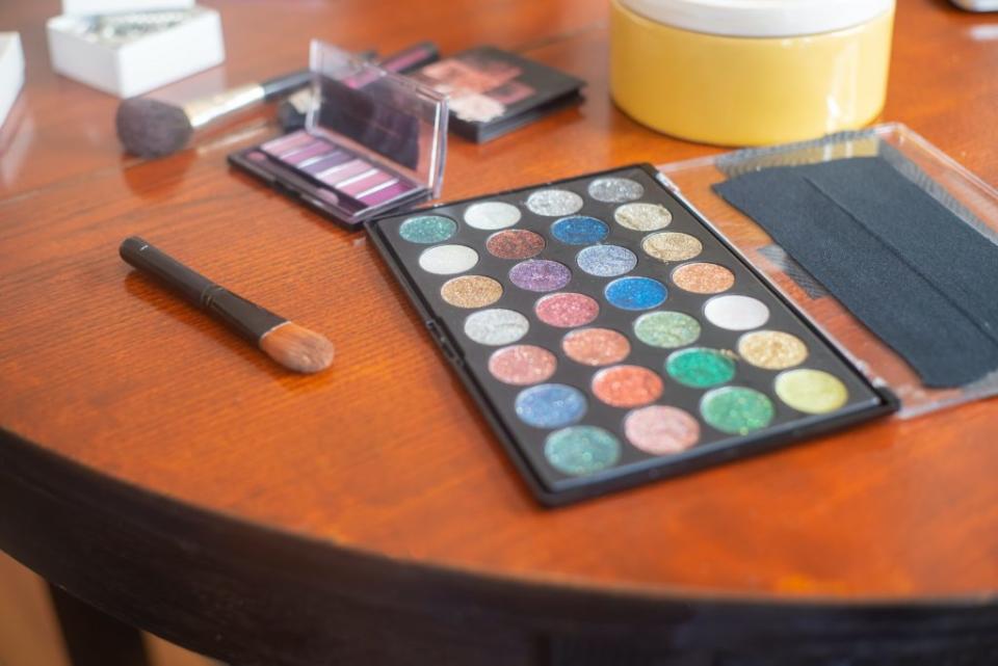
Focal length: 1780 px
1. Identify the one closer to the camera: the palette lid at 378,114 or the black palette case at 619,322.
black palette case
2. Give me the depth of the spot at pixel 814,16. (Unit: cm) Roughly is fine.
80
3. Estimate the distance from the camera to the small white box at 135,49. (Unit: cm) Roughly is fine.
90
4. Guess how far the second makeup brush at 235,311 is from the lens. (Unit: cm) Roughly is fine.
71
5. what is distance of the large eyeshadow palette at 616,335 to the camera
(Unit: cm) Roughly is fine.
69
6. Work out how far the black palette case at 619,322 is from the second makeup brush at 235,311. (Unit: cm) Roughly is fine.
15
7. Let me know the depth of the small pink eyeshadow palette at 358,143. (Unit: cm) Roughly is fine.
83
8. Tell me the distance between the small pink eyeshadow palette at 358,143 and the palette lid at 378,114. (Unit: cm) Roughly is fine.
2
